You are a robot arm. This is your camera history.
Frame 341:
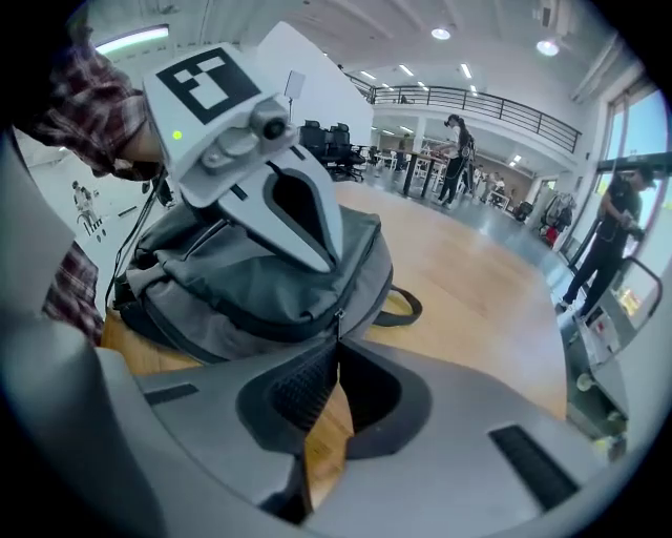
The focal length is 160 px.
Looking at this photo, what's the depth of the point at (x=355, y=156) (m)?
2.946
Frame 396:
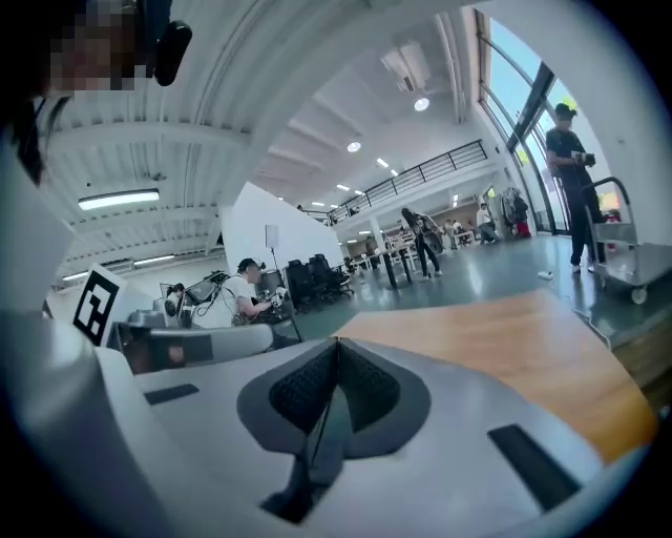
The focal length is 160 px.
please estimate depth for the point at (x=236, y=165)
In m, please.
1.757
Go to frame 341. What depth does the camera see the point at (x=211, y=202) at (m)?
0.086
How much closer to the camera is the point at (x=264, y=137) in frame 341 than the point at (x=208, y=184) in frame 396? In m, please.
1.928
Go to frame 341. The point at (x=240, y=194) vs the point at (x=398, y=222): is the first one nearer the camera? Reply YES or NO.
YES
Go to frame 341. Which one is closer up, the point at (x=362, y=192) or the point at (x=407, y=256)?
point at (x=407, y=256)
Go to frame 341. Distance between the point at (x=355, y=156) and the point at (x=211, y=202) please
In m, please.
3.629
